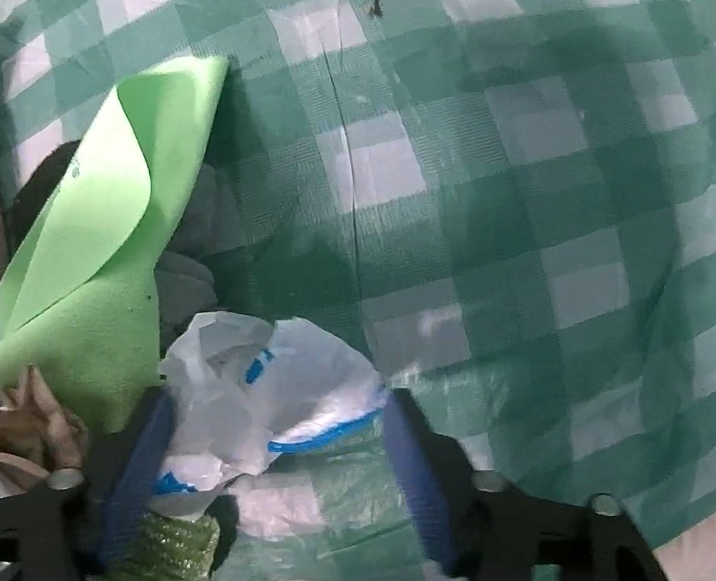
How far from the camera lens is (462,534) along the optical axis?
0.224 ft

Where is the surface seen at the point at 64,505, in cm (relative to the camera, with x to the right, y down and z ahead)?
(-5.3, 4.2, 5.9)

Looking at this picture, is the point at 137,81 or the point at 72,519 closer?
the point at 72,519

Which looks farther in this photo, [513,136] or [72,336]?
[513,136]

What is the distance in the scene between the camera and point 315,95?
0.473 ft

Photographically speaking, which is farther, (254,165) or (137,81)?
(254,165)

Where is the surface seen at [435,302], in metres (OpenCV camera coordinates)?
(0.027, 0.004, 0.149)

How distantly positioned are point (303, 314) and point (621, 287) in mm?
124

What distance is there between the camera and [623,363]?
14.7 cm

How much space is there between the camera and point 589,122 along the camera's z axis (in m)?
0.140

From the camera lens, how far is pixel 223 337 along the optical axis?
108 mm

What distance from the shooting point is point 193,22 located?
142 mm

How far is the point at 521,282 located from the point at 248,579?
174 mm

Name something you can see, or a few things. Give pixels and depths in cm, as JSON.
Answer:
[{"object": "green glittery scrubber", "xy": [164, 562], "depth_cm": 14.7}, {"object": "crumpled white plastic bag", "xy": [268, 389], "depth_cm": 10.7}, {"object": "green-and-white checked cloth", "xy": [538, 154], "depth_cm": 14.3}, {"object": "grey cloth", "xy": [199, 230], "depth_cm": 14.8}, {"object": "green foam sheet", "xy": [116, 202], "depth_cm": 9.9}]

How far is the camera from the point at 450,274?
14.8cm

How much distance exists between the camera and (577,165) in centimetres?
14.2

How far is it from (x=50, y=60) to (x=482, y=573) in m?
0.246

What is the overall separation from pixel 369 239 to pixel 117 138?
0.290ft
